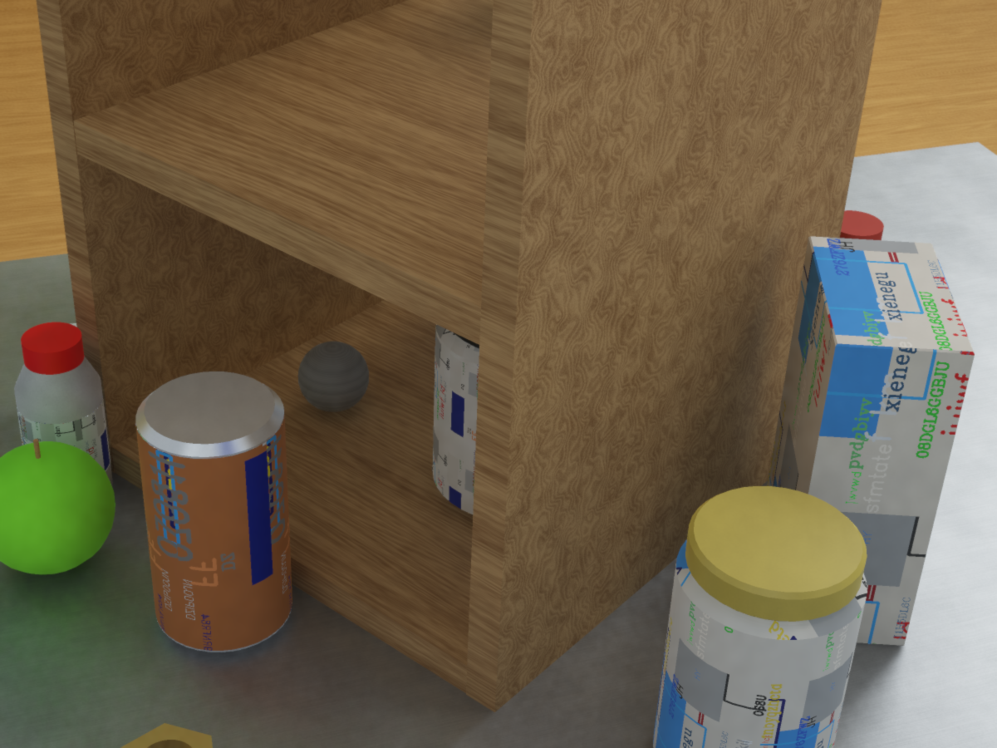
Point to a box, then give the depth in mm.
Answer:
[874,406], 695 mm

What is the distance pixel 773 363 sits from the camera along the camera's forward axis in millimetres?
825

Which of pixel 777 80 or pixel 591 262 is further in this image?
pixel 777 80

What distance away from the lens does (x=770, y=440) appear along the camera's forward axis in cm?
86.2

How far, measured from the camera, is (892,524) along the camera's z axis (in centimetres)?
73.0

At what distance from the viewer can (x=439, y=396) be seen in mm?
794

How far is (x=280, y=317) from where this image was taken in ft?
3.03

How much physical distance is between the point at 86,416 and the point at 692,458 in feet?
1.02

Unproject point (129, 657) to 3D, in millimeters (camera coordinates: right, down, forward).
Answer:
(-175, 134, 743)

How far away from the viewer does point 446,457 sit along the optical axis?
804mm

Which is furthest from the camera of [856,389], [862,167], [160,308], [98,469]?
[862,167]

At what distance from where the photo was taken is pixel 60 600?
77.5 centimetres

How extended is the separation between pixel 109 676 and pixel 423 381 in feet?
0.89

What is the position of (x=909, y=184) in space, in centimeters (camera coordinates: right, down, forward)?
(31.6, -14.6, 121.0)

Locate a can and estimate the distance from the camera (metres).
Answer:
(216,509), 0.697 metres

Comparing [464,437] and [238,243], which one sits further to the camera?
[238,243]

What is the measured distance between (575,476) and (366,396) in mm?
238

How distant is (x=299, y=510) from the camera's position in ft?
2.67

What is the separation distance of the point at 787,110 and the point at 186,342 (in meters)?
0.35
